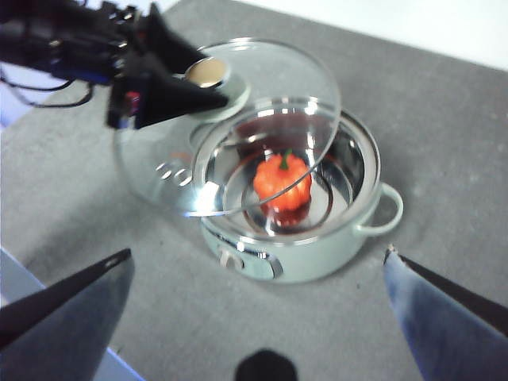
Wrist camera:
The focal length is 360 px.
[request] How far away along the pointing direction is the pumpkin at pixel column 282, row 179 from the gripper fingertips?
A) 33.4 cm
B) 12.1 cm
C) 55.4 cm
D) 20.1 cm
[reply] A
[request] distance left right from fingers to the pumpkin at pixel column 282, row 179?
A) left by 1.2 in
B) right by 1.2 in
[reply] B
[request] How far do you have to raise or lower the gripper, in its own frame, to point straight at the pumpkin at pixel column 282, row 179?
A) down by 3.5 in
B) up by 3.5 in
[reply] A
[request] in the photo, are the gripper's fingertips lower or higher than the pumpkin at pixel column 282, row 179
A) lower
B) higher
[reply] A
